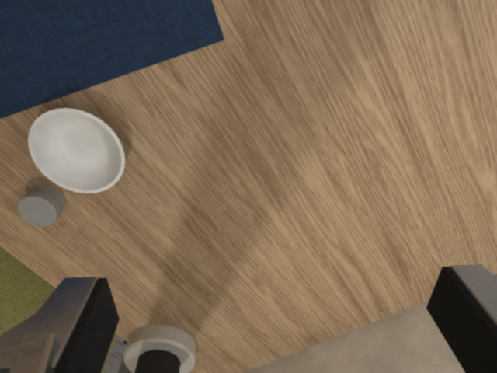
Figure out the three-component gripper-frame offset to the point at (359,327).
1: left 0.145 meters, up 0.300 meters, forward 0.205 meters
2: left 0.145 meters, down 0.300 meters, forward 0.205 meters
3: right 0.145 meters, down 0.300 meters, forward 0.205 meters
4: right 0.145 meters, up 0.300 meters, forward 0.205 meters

3

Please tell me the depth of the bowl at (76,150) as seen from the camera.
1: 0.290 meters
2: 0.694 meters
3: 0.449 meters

1

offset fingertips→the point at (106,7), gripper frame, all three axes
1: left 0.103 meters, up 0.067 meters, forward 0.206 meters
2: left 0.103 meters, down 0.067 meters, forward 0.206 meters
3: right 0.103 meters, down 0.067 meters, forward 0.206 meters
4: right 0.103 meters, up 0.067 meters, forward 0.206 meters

1

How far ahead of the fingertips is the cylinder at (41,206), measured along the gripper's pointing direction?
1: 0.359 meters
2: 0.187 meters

2

